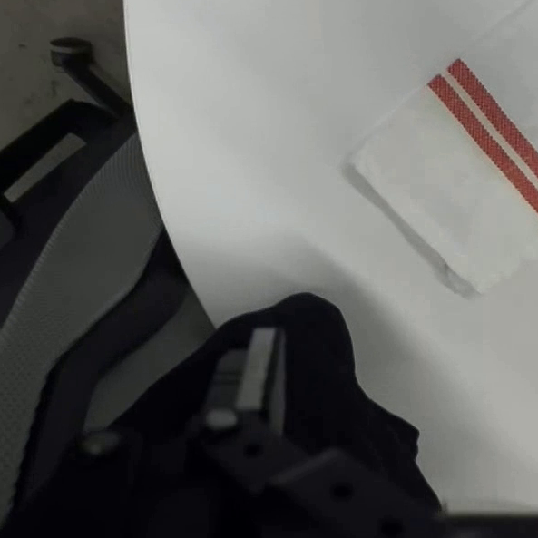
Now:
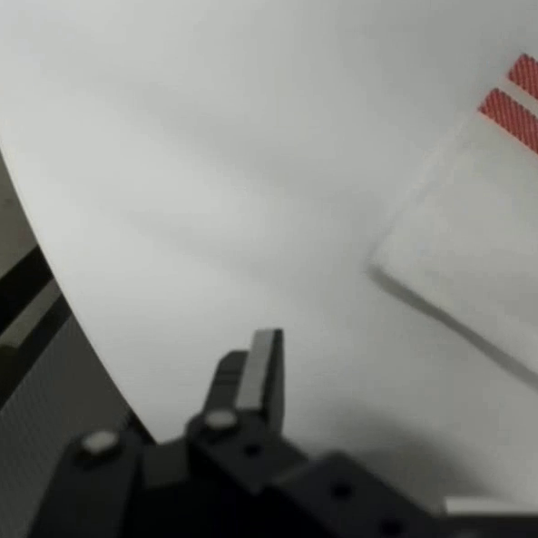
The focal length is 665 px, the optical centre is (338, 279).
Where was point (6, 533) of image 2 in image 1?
[82, 293]
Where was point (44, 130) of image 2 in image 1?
[161, 40]
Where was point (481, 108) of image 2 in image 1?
[428, 84]
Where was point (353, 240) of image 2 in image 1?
[337, 147]
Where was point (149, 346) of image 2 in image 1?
[192, 191]
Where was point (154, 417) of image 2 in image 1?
[186, 241]
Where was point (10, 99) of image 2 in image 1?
[144, 16]
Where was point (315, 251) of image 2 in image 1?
[313, 149]
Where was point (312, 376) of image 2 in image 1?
[293, 230]
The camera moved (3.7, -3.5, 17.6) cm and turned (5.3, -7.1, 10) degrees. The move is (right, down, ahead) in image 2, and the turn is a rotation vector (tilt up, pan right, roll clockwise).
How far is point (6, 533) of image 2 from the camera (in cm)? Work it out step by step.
In image 1: (82, 293)
Lens distortion: small
Without the rotation = (82, 293) rotated by (-5.3, 7.1, -10) degrees = (182, 389)
Shift in x = 182 - 6 = 176 px
Pixels from centre = 182 - 338 = -156 px
Depth = (focal length * move right - pixels from centre * move ahead) / shift = (665 * 3.7 - (-156) * 17.6) / 176 = (2460.5 - (-2745.6)) / 176 = 5206.1 / 176 = 29.6 cm
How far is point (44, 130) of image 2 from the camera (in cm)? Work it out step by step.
In image 1: (161, 40)
Lens distortion: small
Without the rotation = (161, 40) rotated by (-5.3, 7.1, -10) degrees = (219, 138)
Shift in x = 219 - 44 = 175 px
Pixels from centre = 219 - 338 = -119 px
Depth = (focal length * move right - pixels from centre * move ahead) / shift = (665 * 3.7 - (-119) * 17.6) / 175 = (2460.5 - (-2094.4)) / 175 = 4554.9 / 175 = 26.0 cm
